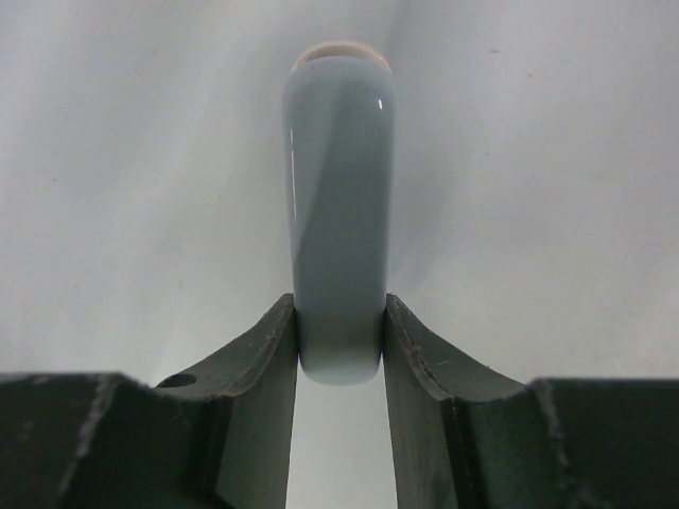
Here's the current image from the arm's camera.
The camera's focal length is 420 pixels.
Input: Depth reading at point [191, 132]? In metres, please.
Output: about 0.199 m
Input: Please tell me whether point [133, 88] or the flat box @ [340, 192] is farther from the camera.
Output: point [133, 88]
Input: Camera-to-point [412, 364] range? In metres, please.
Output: about 0.085 m
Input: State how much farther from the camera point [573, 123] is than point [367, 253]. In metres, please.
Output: about 0.034 m
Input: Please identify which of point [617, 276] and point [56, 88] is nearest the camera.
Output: point [617, 276]
